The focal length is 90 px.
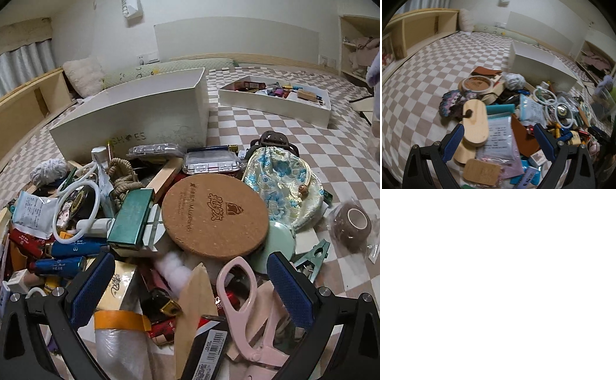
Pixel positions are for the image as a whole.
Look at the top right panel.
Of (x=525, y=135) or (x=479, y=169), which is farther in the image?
(x=525, y=135)

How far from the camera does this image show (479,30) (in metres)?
0.848

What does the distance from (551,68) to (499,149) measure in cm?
30.0

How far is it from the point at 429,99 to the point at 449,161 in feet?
0.535

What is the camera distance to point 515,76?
0.758ft

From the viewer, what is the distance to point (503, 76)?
35.3cm

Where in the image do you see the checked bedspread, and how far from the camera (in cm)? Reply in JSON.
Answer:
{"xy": [425, 69], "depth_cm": 25.6}

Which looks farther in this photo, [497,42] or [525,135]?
[497,42]

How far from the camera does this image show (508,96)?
0.240 metres

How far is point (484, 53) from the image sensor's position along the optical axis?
1.546 ft

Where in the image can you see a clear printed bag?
[499,135]

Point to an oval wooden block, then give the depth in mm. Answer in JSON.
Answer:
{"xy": [475, 123], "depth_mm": 143}

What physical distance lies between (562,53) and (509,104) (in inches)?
64.47

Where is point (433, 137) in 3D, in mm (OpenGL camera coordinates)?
(-128, -75, -132)

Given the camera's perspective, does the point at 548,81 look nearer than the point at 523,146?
No

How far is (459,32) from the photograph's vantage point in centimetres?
69.8

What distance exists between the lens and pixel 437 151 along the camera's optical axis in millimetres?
54

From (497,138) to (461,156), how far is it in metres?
0.071

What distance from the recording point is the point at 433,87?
0.705 feet

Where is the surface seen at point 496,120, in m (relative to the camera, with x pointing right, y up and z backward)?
(-0.003, -0.040, -0.169)
